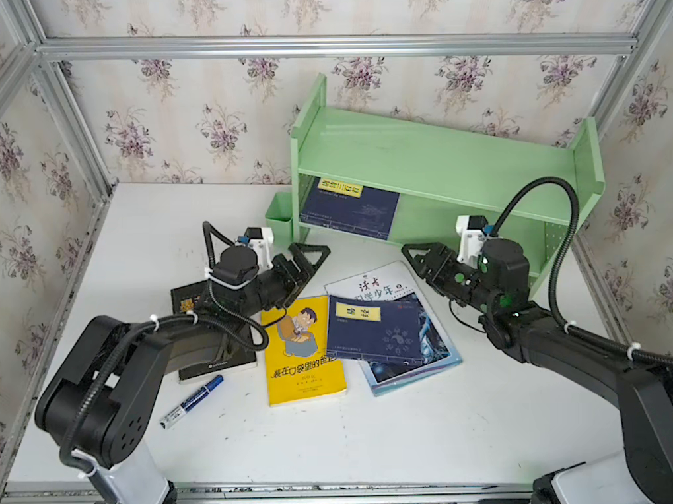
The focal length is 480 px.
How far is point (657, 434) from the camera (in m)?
0.444
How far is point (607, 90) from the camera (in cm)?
106.9
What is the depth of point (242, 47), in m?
1.014
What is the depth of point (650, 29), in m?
0.947
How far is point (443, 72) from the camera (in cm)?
108.5
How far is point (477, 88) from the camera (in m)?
1.107
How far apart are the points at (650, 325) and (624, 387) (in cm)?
63.9
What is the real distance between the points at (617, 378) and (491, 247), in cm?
25.5
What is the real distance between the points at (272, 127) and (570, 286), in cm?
77.7
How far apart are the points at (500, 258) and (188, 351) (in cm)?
44.3
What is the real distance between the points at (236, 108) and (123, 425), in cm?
83.0
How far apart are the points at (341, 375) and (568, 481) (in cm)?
40.0
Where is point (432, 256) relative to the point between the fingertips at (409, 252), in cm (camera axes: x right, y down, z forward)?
2.2, 0.4, -8.3
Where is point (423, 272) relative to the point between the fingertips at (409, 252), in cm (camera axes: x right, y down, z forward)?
0.7, 3.1, -8.2
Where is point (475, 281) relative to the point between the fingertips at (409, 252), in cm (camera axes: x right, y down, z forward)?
8.3, 4.2, -11.2
